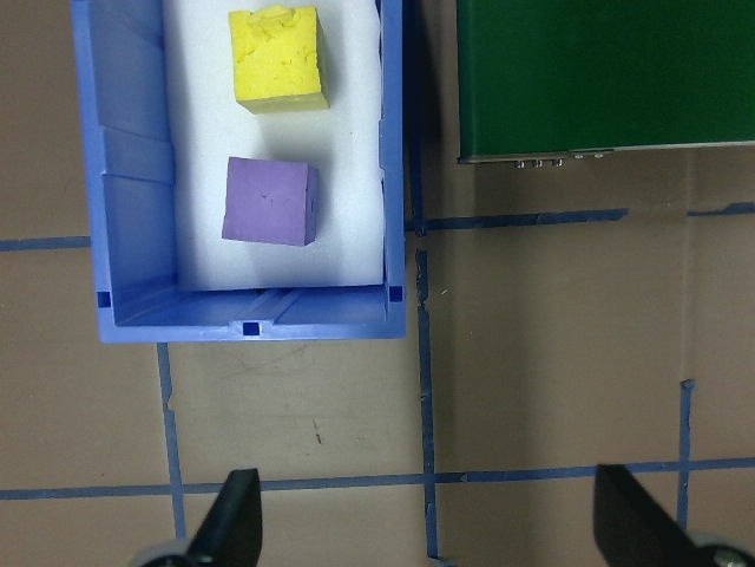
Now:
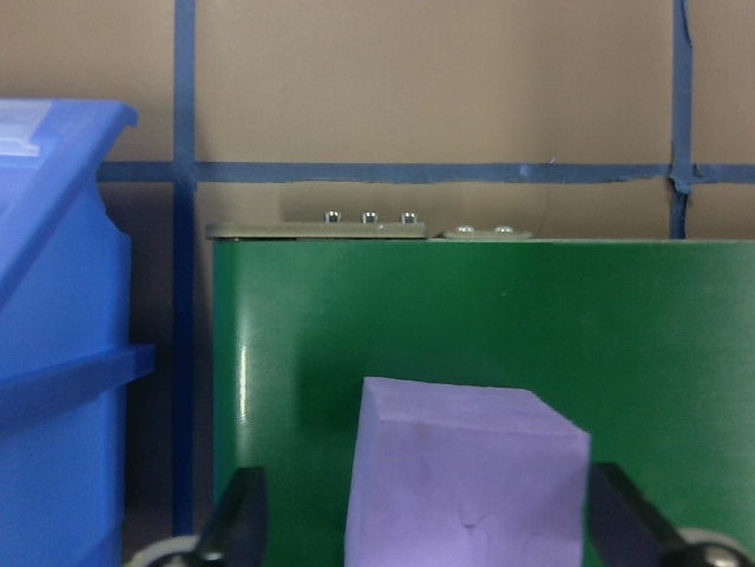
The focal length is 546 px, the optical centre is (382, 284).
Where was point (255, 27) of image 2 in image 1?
out of view
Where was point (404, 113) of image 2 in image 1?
out of view
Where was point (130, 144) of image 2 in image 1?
out of view
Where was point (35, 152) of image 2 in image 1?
out of view
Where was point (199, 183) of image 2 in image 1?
out of view
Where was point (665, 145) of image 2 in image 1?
out of view
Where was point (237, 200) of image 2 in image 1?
out of view
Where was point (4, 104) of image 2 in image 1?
out of view
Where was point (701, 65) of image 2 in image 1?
out of view
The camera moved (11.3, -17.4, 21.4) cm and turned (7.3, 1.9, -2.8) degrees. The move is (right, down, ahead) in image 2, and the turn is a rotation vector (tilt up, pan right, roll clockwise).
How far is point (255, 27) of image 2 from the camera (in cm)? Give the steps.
In image 1: out of view, so can't triangulate
Depth ≈ 26.6 cm
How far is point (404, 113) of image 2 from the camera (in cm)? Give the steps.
In image 1: out of view, so can't triangulate
Depth ≈ 26.7 cm
